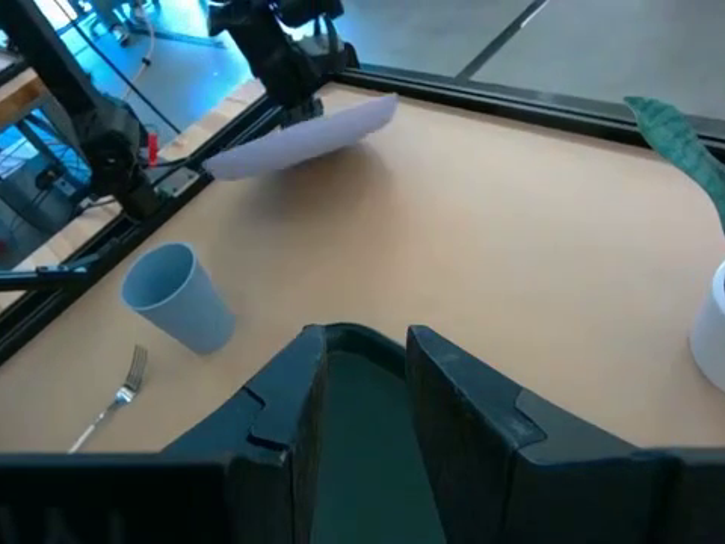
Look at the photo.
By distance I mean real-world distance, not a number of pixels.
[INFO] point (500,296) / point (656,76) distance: 192.5 cm
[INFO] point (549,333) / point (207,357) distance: 34.4 cm
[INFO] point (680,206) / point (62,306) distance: 73.7 cm
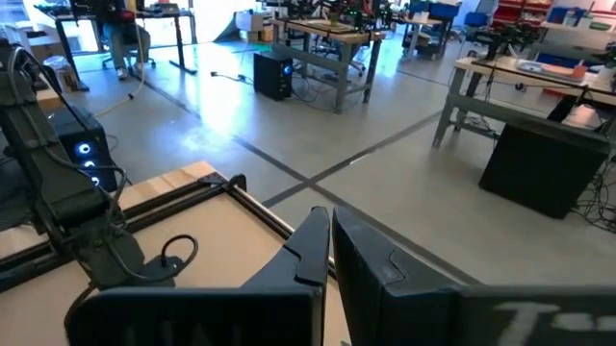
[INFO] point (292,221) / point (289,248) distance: 205.5 cm
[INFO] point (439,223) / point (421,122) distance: 180.9 cm
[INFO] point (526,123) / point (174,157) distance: 283.5 cm
